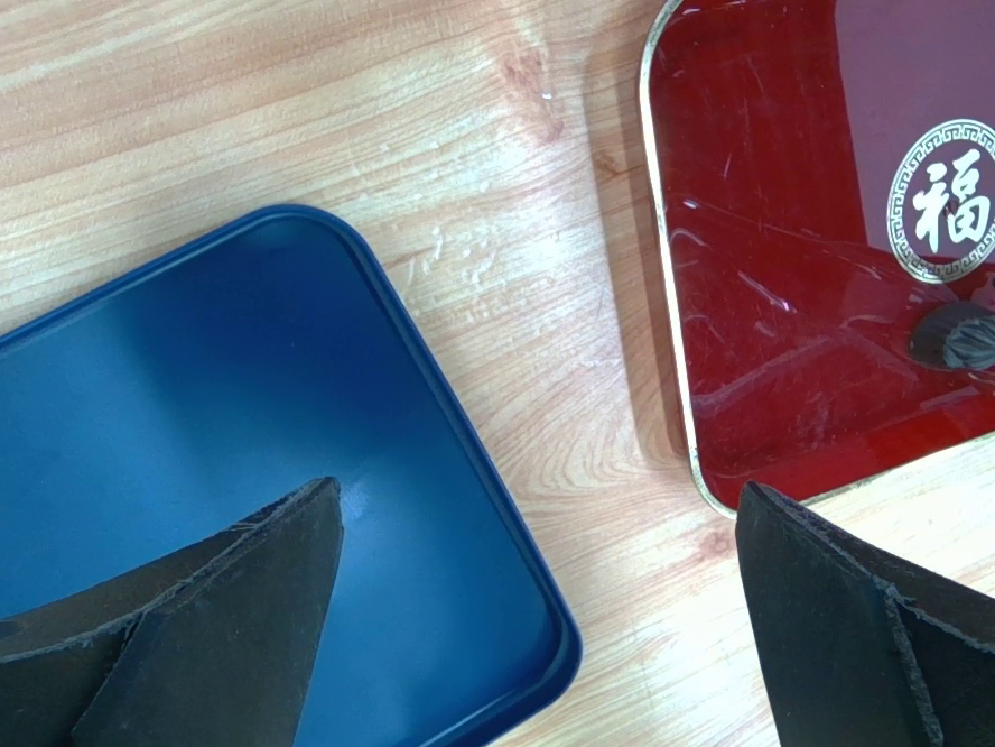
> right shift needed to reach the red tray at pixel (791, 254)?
yes
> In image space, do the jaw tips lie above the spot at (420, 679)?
yes
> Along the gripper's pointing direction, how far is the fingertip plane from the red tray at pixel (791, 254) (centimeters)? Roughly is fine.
11 cm
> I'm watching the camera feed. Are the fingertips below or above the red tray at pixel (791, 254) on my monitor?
below
